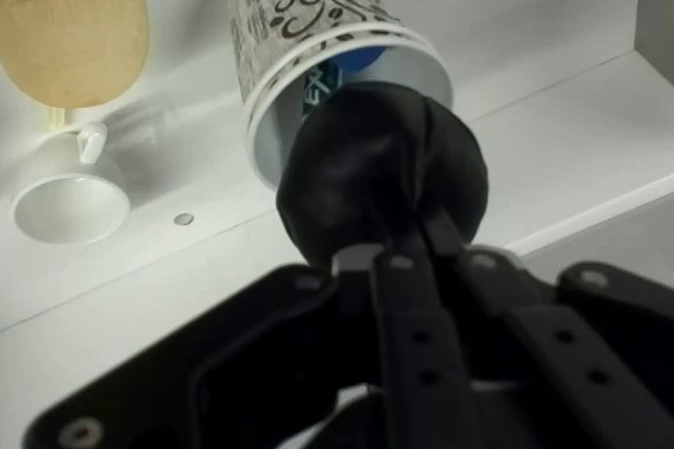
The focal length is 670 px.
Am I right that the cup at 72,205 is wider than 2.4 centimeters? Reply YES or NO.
YES
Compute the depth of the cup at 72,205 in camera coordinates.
15.4 inches.
